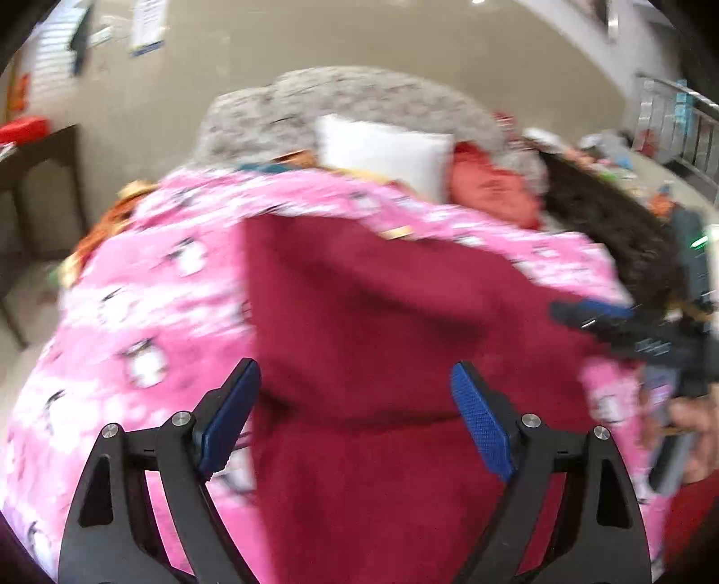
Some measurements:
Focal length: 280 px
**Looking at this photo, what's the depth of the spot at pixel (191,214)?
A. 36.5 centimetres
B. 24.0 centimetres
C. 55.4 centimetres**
A

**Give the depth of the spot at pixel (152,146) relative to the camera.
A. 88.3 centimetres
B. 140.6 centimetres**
A

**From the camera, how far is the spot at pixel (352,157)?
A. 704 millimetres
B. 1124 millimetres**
A

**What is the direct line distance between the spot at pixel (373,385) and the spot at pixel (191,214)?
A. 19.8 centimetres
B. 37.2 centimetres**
B

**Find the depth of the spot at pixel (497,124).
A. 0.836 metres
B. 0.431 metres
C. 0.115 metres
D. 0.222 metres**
A

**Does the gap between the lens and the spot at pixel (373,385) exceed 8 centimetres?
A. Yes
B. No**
A

